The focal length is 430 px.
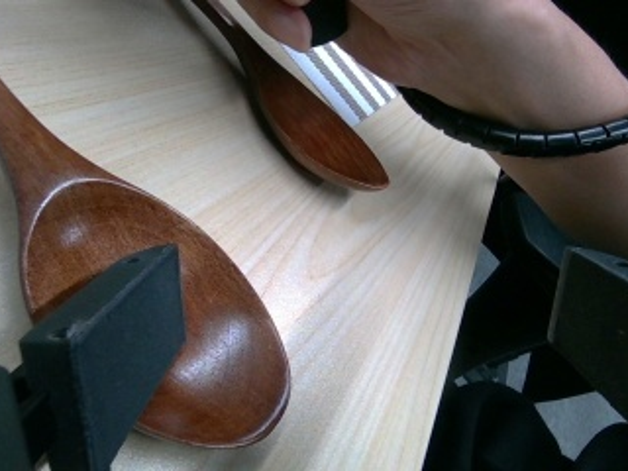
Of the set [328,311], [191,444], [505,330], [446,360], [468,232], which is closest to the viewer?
[191,444]

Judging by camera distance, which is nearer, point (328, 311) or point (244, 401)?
point (244, 401)

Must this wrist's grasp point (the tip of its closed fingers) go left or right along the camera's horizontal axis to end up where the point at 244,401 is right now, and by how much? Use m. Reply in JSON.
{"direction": "left", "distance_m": 0.028}

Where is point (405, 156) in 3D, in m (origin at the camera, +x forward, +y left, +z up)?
(0.238, -0.052, 0.045)

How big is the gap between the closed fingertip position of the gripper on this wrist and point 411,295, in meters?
0.070

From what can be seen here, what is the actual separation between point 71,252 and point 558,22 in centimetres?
16.3

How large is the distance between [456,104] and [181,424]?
0.150 metres

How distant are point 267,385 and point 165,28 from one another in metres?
0.134

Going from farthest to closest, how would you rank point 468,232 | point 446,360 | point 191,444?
point 468,232 > point 446,360 > point 191,444

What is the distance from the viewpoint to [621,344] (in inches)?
3.04

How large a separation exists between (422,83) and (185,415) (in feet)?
0.471

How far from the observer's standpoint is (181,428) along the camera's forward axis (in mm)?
79

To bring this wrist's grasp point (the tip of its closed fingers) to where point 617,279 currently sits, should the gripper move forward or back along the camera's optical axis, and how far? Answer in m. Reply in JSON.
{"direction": "back", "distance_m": 0.035}

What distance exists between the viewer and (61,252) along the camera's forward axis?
8.9 centimetres

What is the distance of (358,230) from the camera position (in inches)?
6.81

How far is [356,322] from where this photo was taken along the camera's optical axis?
0.478 ft

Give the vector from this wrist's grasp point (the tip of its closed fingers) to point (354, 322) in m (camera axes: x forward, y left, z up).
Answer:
(0.032, 0.000, -0.022)

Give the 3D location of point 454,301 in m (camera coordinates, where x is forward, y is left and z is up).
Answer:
(0.195, -0.065, -0.031)

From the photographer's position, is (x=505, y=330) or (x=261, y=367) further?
(x=505, y=330)

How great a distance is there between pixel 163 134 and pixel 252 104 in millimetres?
46

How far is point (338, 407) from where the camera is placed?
124 mm

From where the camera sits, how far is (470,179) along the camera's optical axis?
0.287 m

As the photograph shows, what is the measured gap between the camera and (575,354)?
8.9cm

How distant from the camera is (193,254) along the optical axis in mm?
97

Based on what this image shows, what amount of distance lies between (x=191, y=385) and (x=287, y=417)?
37 mm

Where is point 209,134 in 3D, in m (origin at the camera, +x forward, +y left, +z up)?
(0.145, 0.035, 0.034)

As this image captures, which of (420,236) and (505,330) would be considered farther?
(505,330)
